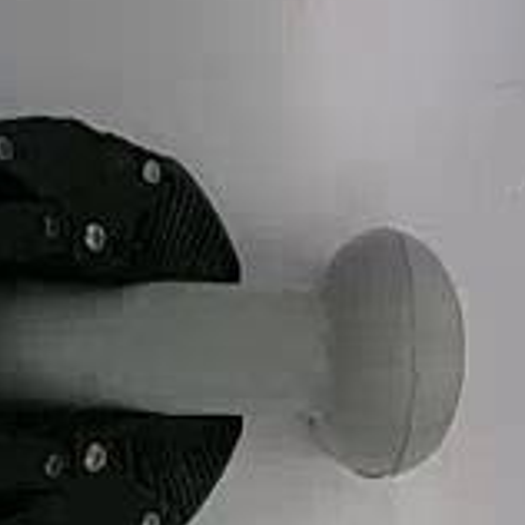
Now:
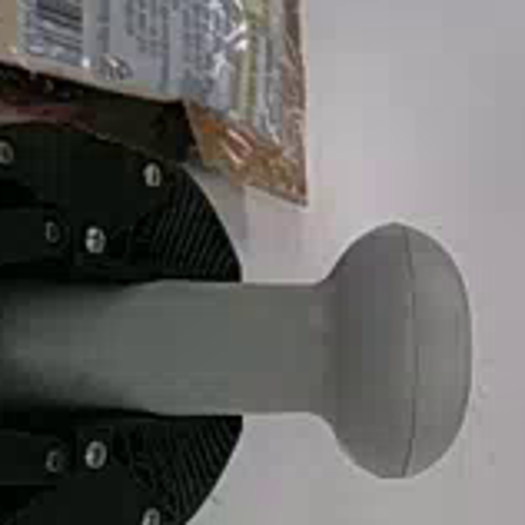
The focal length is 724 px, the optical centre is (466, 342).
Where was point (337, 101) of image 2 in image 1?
out of view
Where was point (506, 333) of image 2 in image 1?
out of view
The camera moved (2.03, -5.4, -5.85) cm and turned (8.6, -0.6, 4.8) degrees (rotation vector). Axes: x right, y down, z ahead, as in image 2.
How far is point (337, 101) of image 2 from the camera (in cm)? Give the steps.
In image 1: out of view, so can't triangulate
Estimated depth ≈ 39.8 cm
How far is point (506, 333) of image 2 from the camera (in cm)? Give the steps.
In image 1: out of view, so can't triangulate
Estimated depth ≈ 44.2 cm
